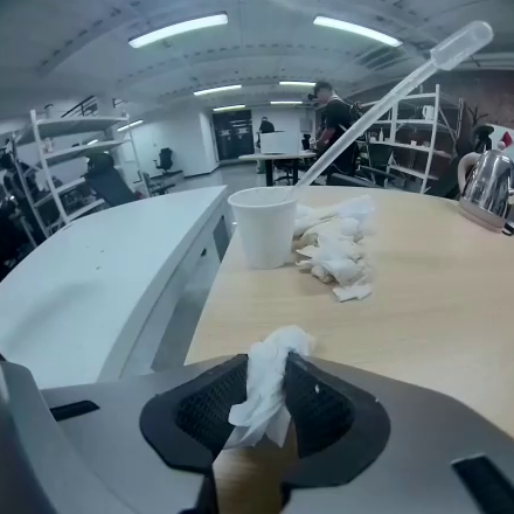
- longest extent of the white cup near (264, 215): 9.0 centimeters
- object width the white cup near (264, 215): 5.2 centimeters
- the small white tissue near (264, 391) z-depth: 9.5 centimeters
